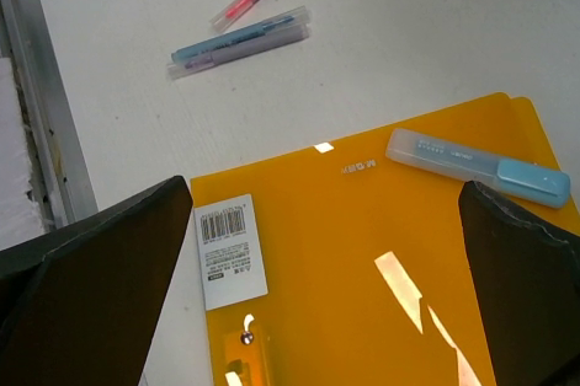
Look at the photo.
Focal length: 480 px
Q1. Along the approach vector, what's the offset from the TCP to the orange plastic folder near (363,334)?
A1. 0.011 m

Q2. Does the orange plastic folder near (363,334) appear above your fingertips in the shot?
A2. no

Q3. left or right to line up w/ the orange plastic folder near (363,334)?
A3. right

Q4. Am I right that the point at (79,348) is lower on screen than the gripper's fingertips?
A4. yes

